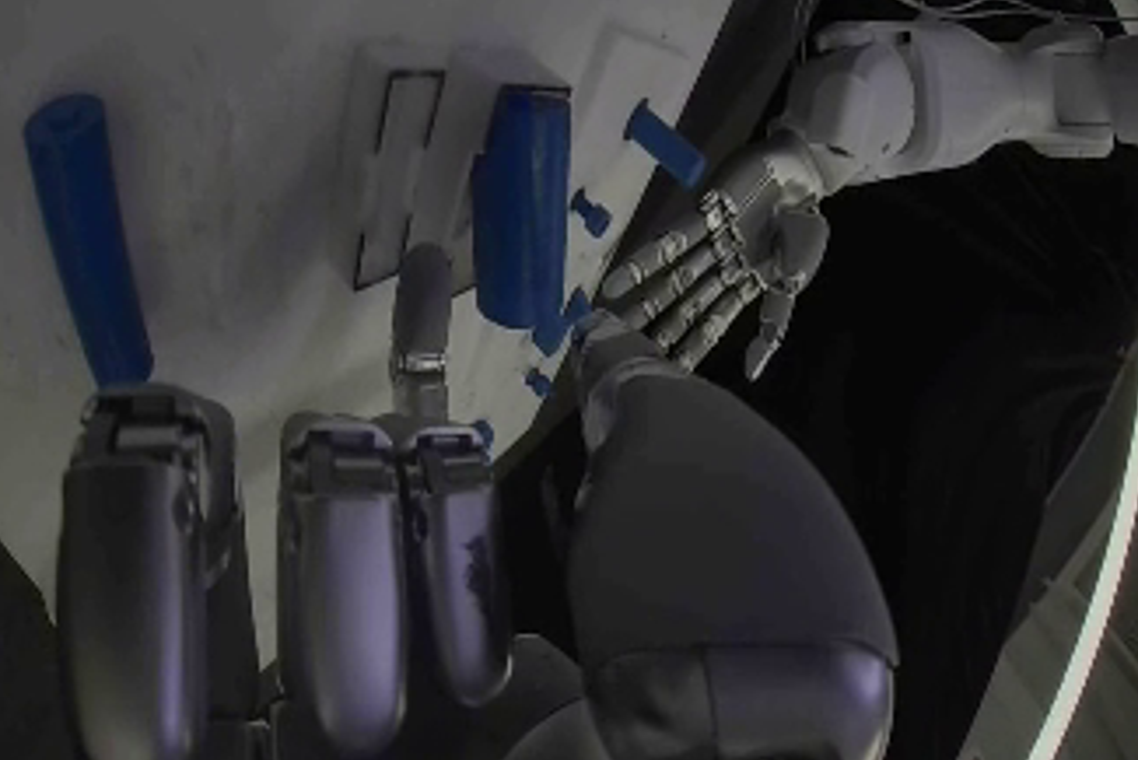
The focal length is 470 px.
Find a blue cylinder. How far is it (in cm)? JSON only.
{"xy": [519, 190], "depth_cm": 13.4}
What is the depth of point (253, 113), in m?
0.09
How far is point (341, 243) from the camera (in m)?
0.13
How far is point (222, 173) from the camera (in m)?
0.09
